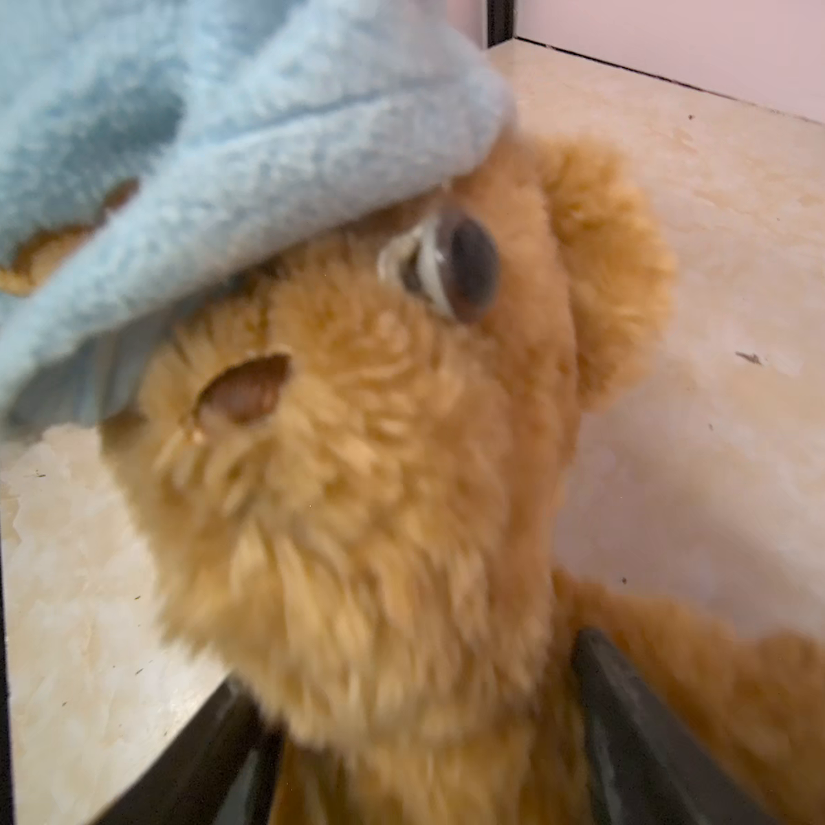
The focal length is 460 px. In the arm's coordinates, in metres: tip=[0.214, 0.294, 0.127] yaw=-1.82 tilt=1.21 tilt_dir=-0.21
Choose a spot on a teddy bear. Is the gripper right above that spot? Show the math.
Teddy bear: pixel (339, 448)
Where the gripper would land: (453, 744)
Offset right in the picture ≈ -0.004 m
Offset up in the picture ≈ 0.006 m
Picture right, in the arm's axes = (cos(yaw), sin(yaw)) = (cos(-1.82), sin(-1.82)) = (-0.247, -0.969)
Picture up, in the arm's axes = (-sin(yaw), cos(yaw)) = (0.969, -0.247)
Move = offset right × picture right + offset up × picture up = -0.004 × (-0.247, -0.969) + 0.006 × (0.969, -0.247) = (0.007, 0.002) m
Target = tip + move = (0.214, 0.294) + (0.007, 0.002) = (0.221, 0.296) m
Length of the move = √(0.007² + 0.002²) = 0.007 m
Lined up (within 0.02 m)? 0.007 < 0.02, so yes
